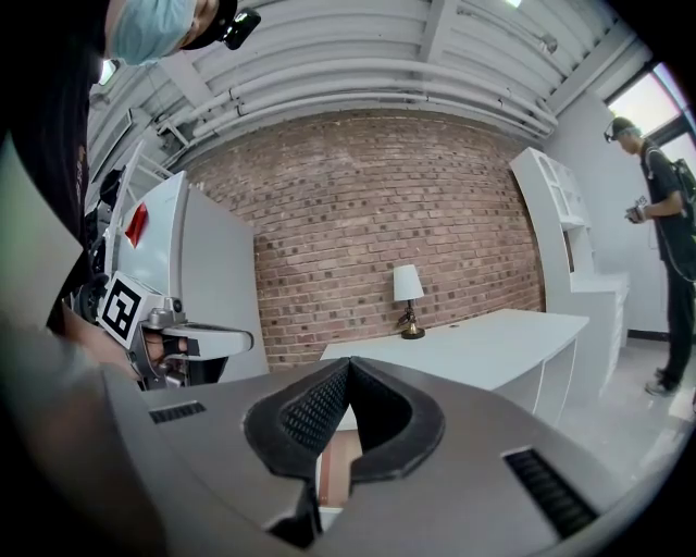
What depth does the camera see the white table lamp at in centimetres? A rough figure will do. 82
